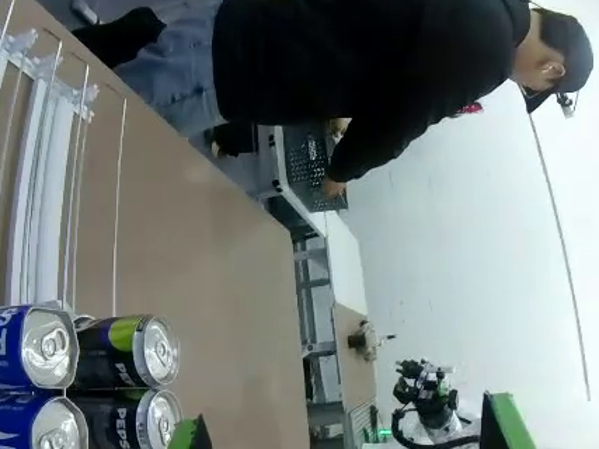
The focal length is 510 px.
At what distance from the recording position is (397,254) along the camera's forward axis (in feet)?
16.423

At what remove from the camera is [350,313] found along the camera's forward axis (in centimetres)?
312.1

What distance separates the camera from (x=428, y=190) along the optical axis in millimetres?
5070

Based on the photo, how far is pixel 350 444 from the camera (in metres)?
2.575

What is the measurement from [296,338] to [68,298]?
2.814 feet

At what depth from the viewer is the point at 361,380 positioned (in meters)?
3.048

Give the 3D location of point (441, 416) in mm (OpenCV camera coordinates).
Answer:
(326, 440, 1080)

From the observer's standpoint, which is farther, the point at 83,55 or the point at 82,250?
the point at 83,55

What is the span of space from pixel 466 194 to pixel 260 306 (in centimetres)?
426.9

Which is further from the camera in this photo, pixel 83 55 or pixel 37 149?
pixel 83 55

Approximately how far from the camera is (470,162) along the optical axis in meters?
4.978

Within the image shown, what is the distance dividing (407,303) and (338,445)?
2147mm

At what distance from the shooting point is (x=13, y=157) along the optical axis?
1.413ft

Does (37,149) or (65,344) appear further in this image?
(37,149)

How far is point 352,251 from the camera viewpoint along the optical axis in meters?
3.644

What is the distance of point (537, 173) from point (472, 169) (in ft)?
2.233

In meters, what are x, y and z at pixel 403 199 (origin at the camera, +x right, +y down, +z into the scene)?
(1.062, -0.263, 5.137)

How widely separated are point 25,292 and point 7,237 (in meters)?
0.053

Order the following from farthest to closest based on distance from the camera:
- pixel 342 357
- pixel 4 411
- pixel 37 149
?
pixel 342 357 > pixel 37 149 > pixel 4 411

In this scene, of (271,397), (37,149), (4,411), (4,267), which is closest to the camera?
(4,411)

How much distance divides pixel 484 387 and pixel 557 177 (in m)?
2.187

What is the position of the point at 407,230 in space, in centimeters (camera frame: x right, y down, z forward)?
(108.7, 5.4, 503.6)

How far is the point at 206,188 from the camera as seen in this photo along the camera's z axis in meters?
0.892
